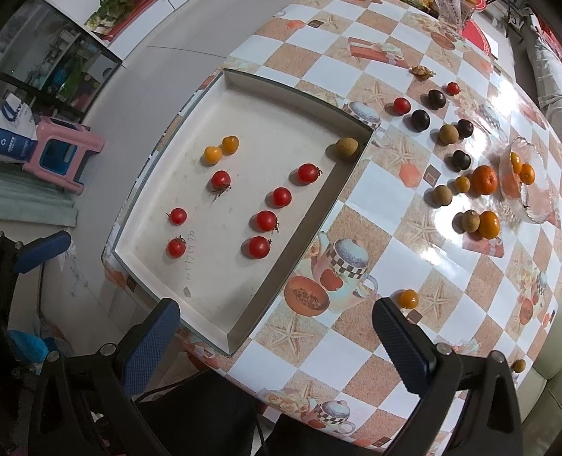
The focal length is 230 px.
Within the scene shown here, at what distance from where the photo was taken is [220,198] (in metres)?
0.264

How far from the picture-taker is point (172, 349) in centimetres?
84.4

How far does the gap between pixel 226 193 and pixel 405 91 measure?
0.287m

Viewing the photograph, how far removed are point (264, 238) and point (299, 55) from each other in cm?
27.7

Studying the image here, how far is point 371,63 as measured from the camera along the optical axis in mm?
257

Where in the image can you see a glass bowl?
(534, 200)

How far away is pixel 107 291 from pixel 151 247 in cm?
104.7

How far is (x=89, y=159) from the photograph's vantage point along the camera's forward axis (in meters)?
1.020

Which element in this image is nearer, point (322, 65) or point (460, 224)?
point (460, 224)

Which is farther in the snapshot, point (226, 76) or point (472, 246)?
point (226, 76)

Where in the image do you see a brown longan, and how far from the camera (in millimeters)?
[347, 146], 230 millimeters

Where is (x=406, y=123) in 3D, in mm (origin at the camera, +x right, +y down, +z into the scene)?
(165, -137, 246)

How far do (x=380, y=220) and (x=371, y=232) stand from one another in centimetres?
1.7

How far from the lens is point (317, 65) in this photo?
0.267 metres

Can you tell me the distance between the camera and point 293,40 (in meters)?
0.275

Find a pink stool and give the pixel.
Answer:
(62,148)

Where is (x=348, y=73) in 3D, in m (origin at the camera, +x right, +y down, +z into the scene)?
(0.096, -0.219, 0.261)

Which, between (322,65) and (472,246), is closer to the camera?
(472,246)

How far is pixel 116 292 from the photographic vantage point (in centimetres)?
92.8

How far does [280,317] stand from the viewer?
0.251 metres

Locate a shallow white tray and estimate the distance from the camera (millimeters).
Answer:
[191, 278], 261 millimeters

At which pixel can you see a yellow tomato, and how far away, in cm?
(408, 298), 21.5 cm
